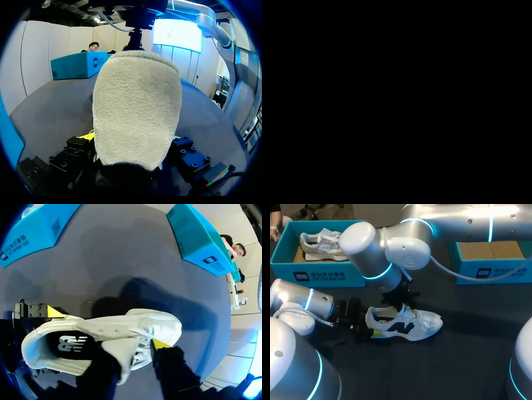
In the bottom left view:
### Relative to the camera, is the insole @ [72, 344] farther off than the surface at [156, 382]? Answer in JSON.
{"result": false}

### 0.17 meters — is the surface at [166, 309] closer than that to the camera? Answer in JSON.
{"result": false}

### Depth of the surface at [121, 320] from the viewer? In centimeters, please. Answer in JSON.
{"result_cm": 12.4}

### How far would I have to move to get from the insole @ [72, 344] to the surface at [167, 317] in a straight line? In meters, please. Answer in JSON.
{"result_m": 0.182}

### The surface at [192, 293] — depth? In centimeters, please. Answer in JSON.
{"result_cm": 27.5}

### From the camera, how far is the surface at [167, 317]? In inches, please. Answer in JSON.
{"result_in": 6.7}

